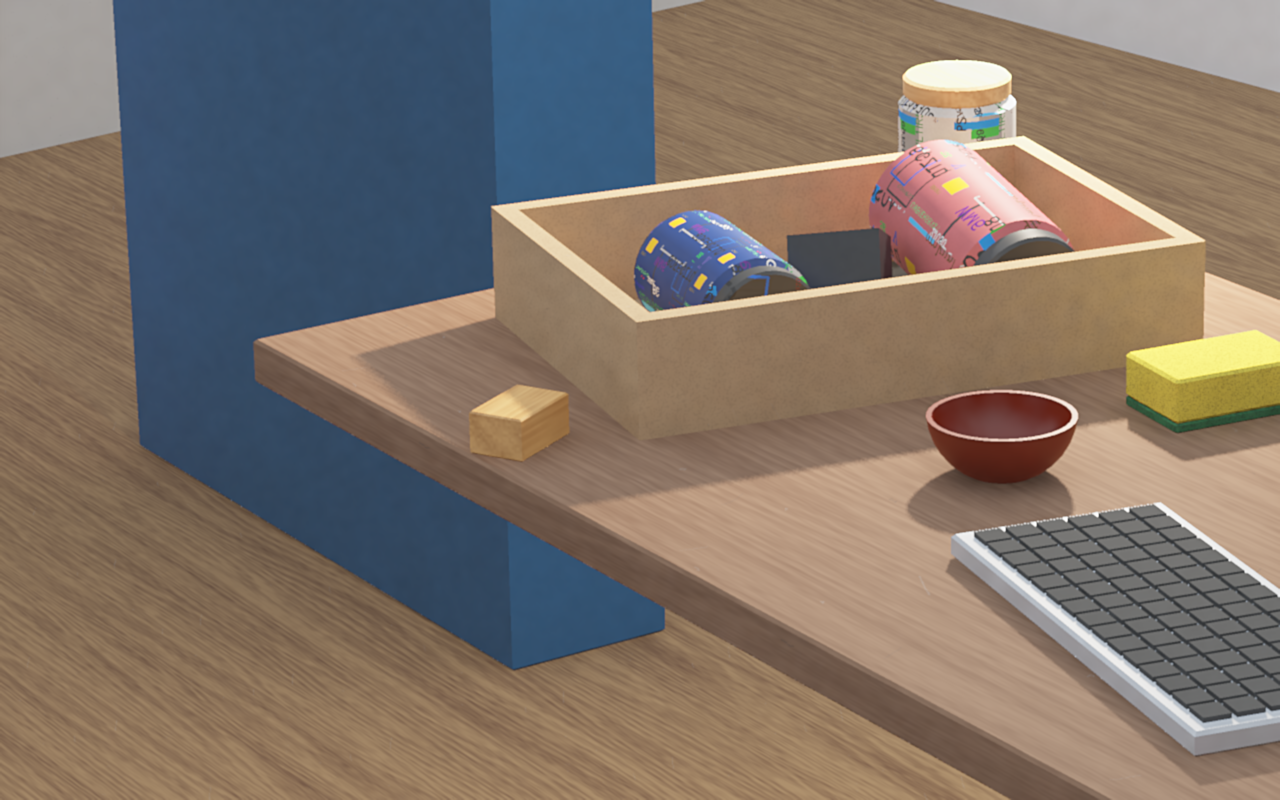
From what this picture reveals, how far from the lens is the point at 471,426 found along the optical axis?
106.37 inches

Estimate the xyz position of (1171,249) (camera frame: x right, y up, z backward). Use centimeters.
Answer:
(33.0, 9.3, -281.9)

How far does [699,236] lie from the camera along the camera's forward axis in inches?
112.02

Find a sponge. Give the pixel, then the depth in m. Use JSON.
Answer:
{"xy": [1206, 381], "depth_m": 2.711}

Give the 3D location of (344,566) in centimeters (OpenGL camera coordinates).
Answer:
(-33.1, -18.7, -508.5)

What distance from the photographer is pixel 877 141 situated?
667.5 centimetres

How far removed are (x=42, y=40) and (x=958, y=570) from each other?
14.285 ft

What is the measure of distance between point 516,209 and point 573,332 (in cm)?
14.3

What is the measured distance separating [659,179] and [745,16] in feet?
3.052

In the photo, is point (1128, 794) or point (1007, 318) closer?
point (1128, 794)

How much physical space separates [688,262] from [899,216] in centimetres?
15.6

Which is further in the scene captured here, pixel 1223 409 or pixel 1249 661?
pixel 1223 409

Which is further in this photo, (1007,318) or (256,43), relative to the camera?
(256,43)

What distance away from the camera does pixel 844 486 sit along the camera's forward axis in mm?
2642

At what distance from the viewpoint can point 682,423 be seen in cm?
273.1

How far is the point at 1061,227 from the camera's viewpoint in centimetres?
298.8

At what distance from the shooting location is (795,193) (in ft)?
9.811

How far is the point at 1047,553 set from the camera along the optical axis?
2487 mm

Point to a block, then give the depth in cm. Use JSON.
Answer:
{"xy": [519, 423], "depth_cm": 268.4}
